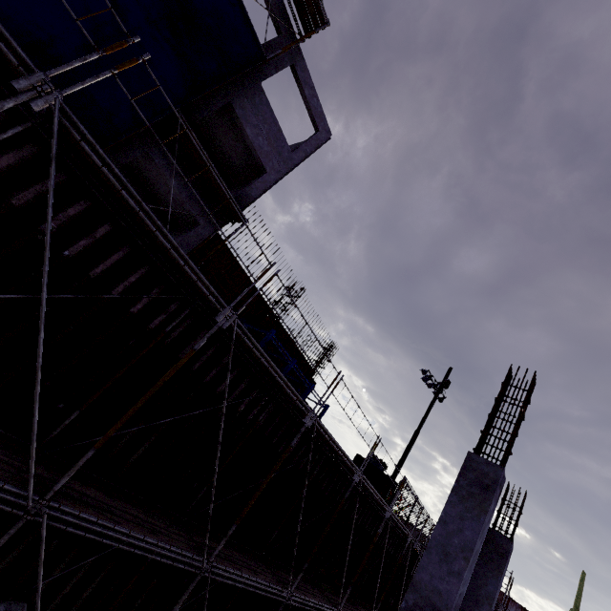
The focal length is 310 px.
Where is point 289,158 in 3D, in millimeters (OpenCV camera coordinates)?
(-736, -6888, 14266)

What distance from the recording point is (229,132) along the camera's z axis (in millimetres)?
13961

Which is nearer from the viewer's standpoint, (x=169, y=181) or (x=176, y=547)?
(x=176, y=547)

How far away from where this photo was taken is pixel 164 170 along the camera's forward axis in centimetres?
1075

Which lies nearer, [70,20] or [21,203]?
[21,203]

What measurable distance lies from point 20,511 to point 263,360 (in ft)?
14.1

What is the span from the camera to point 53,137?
3.80 meters

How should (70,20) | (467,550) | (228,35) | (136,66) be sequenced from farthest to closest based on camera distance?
(228,35)
(136,66)
(70,20)
(467,550)

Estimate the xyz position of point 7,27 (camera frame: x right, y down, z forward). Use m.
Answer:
(-6.42, -5.99, 6.58)

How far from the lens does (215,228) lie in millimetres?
12391

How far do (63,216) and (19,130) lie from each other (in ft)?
4.26

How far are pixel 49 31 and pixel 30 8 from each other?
431mm

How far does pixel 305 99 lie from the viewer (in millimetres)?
14469

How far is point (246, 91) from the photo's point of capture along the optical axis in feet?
40.3

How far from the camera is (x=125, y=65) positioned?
13.8 ft

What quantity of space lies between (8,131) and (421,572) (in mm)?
9370

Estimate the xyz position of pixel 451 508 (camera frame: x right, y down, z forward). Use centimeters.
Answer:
(255, 355, 535)

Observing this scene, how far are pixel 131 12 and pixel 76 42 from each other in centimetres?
173

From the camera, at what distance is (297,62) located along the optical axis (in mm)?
13664

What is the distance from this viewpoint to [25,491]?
4270mm

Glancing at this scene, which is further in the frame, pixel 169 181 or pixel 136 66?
pixel 169 181

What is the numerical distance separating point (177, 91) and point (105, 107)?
7.03 feet

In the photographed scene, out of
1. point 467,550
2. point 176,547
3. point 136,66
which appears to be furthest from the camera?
point 136,66
